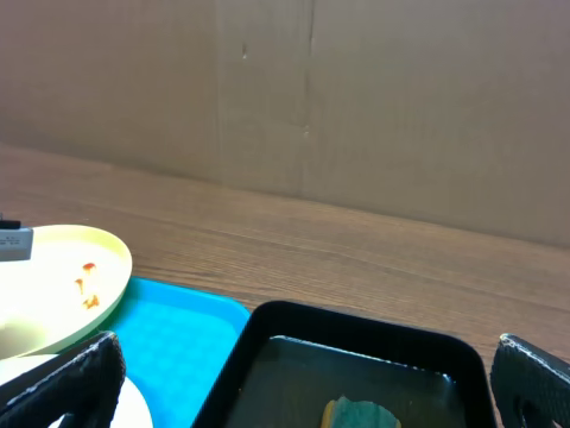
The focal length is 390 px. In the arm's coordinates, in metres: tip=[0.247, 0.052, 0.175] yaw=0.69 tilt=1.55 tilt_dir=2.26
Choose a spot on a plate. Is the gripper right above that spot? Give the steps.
Plate: at (17, 314)
Where the gripper would land: below the picture
Error right in the picture ≈ -0.250 m
Error up in the picture ≈ 0.203 m
Picture right, in the arm's axes = (cos(yaw), sin(yaw)) = (cos(0.69), sin(0.69)) = (0.771, 0.637)
Picture up, in the arm's axes = (-sin(yaw), cos(yaw)) = (-0.637, 0.771)
Move = error right · picture right + error up · picture up = -0.250 · (0.771, 0.637) + 0.203 · (-0.637, 0.771) = (-0.322, -0.003) m
Goal = tip + move = (0.247, 0.052) + (-0.322, -0.003) = (-0.075, 0.049) m
Distance to move = √((-0.322)² + (-0.003)²) = 0.322 m
Lined up (within 0.02 m)? 0.322 ≥ 0.02, so no
